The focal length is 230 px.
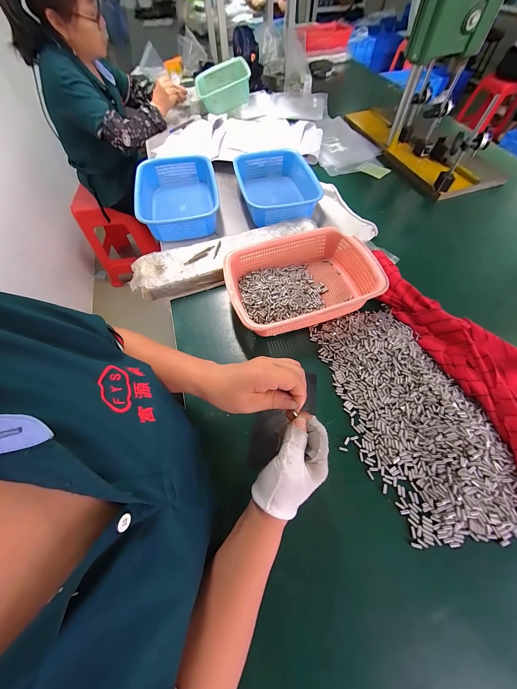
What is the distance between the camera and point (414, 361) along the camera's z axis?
41.7cm

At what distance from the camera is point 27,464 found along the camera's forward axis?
0.131m

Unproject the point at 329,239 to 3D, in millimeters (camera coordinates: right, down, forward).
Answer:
(163, -243, 527)

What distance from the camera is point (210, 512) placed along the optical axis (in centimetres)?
28.7

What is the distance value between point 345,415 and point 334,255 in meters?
0.369

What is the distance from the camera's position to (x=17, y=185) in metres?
1.053

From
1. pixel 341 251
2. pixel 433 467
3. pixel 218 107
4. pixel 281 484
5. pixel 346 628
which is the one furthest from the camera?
pixel 218 107

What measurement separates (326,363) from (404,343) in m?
0.150

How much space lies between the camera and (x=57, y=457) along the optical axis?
139mm

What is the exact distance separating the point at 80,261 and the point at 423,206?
5.943 ft

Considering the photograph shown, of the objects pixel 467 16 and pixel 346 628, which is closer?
pixel 346 628

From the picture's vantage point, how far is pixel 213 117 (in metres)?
0.844

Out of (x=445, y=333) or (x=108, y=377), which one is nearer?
(x=108, y=377)

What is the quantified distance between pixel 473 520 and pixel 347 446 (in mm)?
180

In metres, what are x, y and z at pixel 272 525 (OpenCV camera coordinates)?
(0.015, 0.198, 0.250)

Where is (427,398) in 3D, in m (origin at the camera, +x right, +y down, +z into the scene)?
(0.281, 0.090, 0.380)

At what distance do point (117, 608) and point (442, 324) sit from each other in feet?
1.841

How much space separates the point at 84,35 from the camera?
0.693 metres

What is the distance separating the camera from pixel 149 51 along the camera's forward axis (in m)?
1.064

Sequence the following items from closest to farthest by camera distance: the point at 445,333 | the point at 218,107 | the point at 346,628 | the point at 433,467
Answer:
the point at 346,628, the point at 433,467, the point at 445,333, the point at 218,107

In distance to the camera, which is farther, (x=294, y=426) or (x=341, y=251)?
(x=341, y=251)

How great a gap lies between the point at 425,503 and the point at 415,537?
0.046m

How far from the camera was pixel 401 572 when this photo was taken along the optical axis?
0.299 metres
